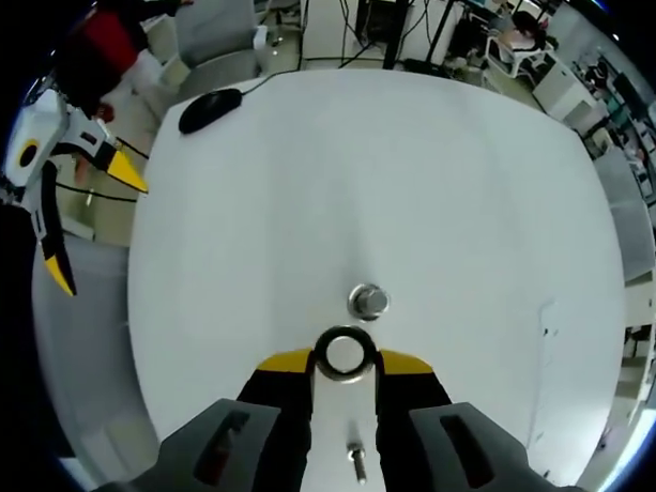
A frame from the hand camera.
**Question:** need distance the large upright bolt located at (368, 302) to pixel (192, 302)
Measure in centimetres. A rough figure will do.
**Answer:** about 19 cm

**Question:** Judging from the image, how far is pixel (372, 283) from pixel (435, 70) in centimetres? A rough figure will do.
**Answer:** about 198 cm

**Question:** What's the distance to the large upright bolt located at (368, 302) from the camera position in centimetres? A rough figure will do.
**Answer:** about 15 cm

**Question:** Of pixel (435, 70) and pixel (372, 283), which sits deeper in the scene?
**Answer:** pixel (435, 70)

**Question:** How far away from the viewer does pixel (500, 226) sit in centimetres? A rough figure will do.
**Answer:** about 23 cm

